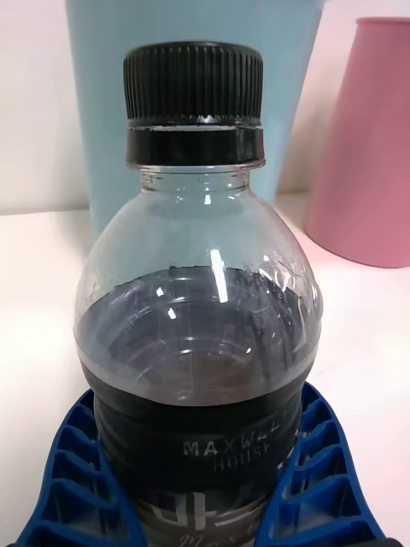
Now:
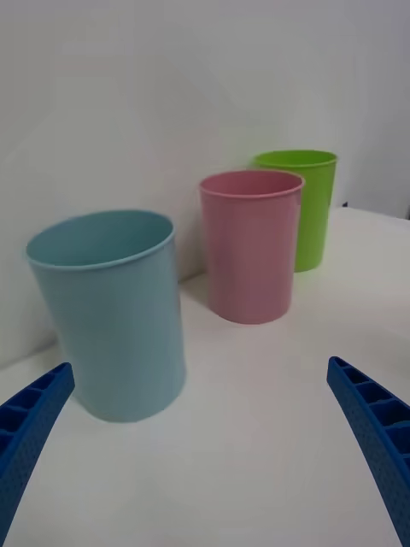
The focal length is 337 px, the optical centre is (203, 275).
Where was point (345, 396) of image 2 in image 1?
on the gripper
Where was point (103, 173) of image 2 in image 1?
out of view
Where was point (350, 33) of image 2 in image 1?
out of view
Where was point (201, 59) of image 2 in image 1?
out of view
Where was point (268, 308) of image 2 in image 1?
[396, 246]
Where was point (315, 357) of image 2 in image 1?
out of view
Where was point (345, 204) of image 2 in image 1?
out of view
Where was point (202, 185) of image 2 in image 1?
[362, 27]
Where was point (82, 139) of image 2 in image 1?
out of view
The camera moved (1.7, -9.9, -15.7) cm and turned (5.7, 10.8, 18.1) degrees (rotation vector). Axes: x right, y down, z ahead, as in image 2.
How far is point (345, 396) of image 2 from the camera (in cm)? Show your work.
In image 1: it moves with the camera, so can't triangulate
Depth ≈ 13.2 cm
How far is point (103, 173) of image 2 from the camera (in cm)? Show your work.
In image 1: out of view, so can't triangulate
Depth ≈ 51.1 cm
